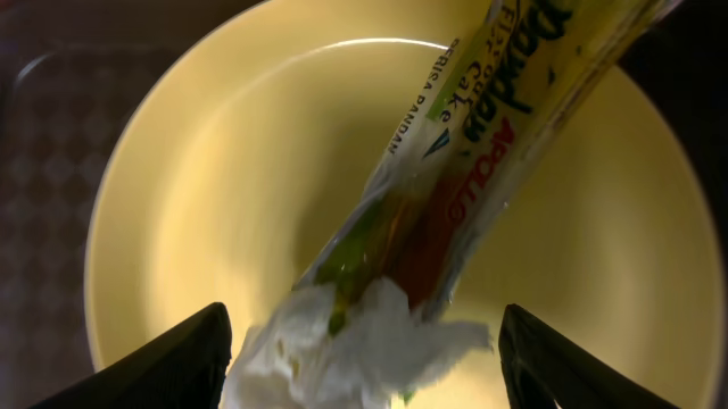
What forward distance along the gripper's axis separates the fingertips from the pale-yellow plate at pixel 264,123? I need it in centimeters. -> 6
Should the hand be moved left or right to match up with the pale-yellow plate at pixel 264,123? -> left
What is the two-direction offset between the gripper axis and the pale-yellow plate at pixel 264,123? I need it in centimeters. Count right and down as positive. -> (-3, -4)
